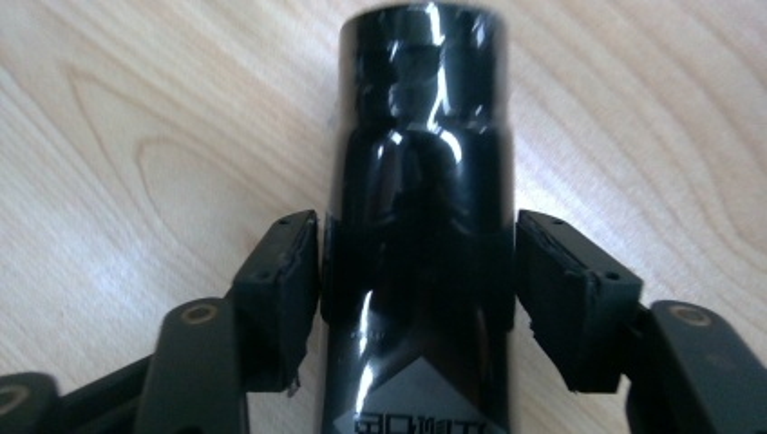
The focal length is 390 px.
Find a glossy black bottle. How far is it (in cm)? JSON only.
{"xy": [418, 293], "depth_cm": 7.0}
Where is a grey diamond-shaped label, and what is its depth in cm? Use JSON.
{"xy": [416, 405], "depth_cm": 7.1}
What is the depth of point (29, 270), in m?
0.111
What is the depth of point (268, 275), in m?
0.067
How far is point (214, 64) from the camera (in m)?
0.112
